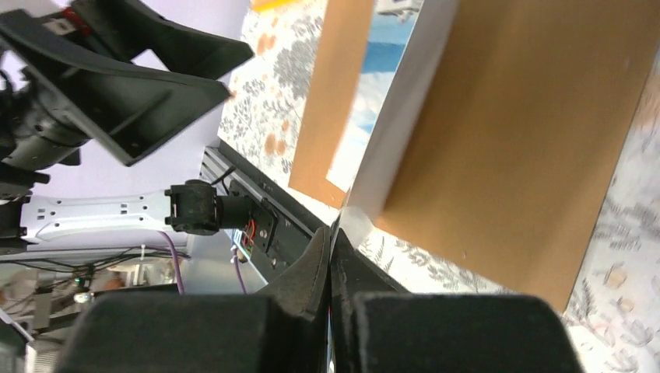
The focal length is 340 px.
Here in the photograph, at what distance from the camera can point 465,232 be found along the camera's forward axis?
32.2 cm

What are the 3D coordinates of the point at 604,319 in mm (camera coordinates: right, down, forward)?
(196, 94, 241)

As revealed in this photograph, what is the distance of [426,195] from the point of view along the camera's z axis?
1.173ft

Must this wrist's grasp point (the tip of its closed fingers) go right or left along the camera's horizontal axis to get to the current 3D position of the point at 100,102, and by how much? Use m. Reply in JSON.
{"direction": "left", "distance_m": 0.148}

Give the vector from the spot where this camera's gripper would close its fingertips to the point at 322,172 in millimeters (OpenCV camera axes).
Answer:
(-15, -45, 345)

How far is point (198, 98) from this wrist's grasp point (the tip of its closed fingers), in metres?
0.138

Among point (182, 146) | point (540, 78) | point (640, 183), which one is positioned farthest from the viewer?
point (182, 146)

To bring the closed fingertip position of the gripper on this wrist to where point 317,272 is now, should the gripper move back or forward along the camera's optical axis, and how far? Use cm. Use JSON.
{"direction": "back", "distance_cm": 6.0}

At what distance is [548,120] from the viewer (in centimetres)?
27.6

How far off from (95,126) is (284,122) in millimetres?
393

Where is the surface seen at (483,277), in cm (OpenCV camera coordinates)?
(13.8, 8.0, 30.6)

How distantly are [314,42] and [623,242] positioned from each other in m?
0.472

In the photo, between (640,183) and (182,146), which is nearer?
(640,183)

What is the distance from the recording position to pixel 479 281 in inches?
12.22

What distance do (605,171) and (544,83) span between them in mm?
87

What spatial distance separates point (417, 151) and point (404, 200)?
5.7 centimetres

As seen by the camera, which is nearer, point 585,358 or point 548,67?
point 585,358

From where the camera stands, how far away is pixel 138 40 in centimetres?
28.2

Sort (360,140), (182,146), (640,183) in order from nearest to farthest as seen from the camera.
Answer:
(640,183), (360,140), (182,146)

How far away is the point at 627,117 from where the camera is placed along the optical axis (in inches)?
9.36

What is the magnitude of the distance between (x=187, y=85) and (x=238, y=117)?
53.7 centimetres

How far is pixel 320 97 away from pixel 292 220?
0.198 metres

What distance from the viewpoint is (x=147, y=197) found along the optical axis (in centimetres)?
53.4

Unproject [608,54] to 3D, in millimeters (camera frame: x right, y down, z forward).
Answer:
(206, -102, 249)

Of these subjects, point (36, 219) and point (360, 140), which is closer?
point (360, 140)

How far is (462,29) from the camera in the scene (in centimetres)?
34.1

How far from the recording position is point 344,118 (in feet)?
1.532
